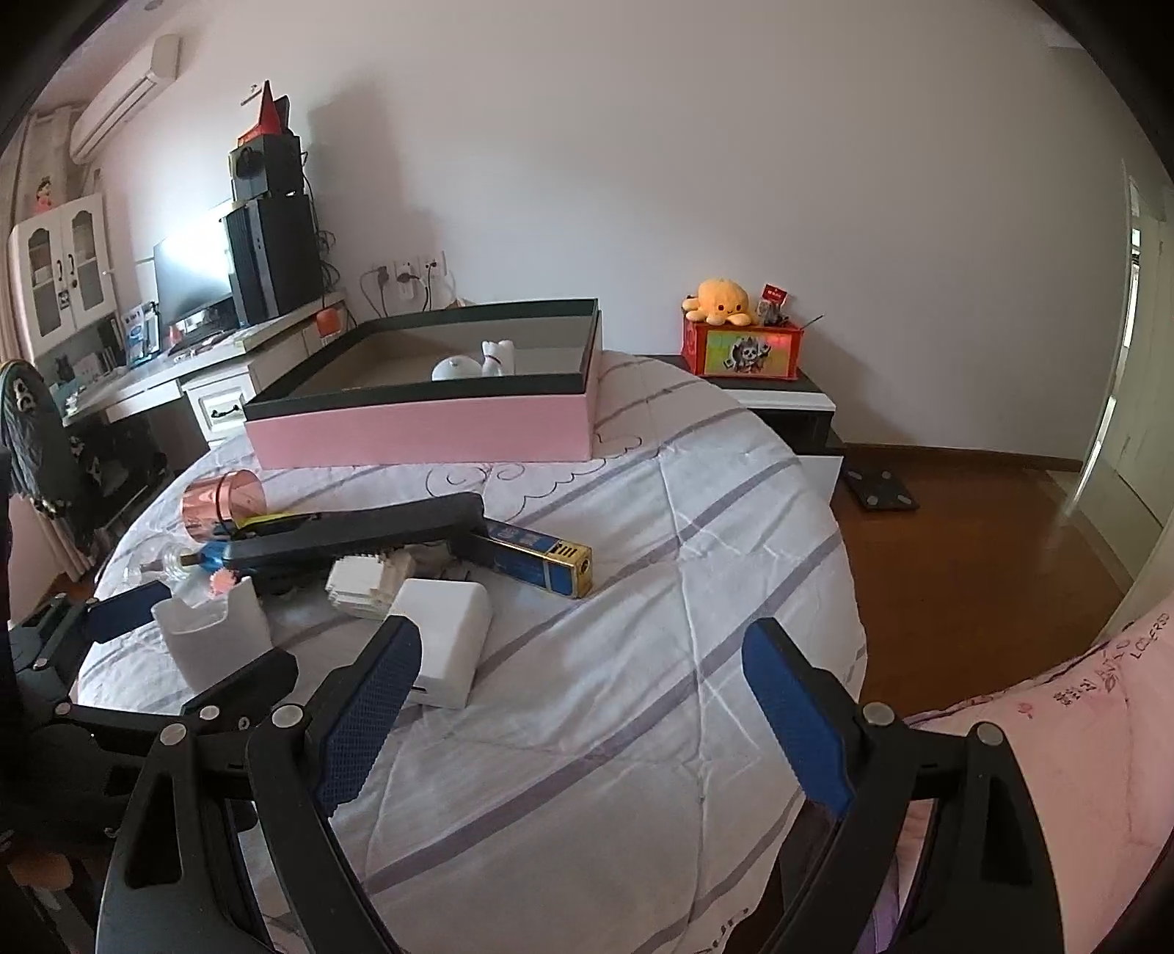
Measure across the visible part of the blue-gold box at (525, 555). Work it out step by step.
True span ~ 2.4 cm
Edges: (518, 580), (533, 530)
Apparent span = sqrt((533 - 518)**2 + (580 - 530)**2) = 52 px
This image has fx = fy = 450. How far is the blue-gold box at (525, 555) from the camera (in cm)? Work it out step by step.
Depth = focal length * true span / apparent span = 450 * 2.4 / 52 = 20.8 cm
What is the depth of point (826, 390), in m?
1.403
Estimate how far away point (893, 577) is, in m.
1.066
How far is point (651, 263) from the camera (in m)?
1.206
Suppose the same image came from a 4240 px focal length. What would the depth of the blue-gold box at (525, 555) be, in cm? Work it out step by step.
Depth = focal length * true span / apparent span = 4240 * 2.4 / 52 = 195.7 cm
